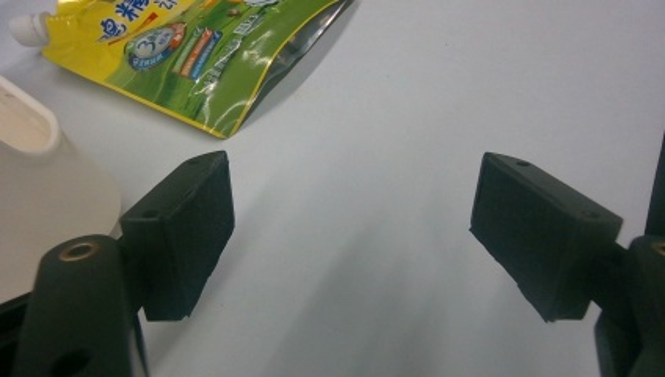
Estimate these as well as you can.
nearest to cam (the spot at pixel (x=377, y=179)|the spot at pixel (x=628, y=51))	The spot at pixel (x=377, y=179)
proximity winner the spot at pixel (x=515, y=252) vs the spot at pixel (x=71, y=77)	The spot at pixel (x=515, y=252)
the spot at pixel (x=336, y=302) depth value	13 cm
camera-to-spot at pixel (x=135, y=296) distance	7 cm
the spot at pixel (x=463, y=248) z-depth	13 cm
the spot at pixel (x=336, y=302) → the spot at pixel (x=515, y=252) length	7 cm
